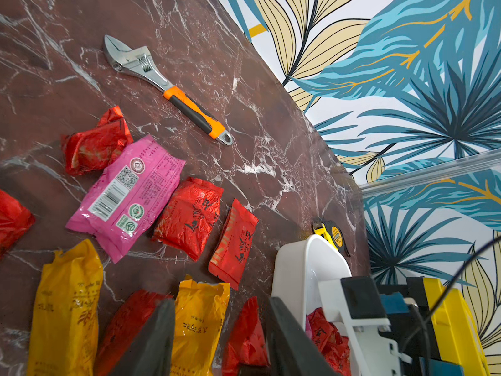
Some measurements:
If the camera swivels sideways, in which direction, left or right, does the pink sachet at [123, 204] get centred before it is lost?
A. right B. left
B. left
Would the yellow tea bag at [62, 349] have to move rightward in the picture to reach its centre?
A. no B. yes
B. yes
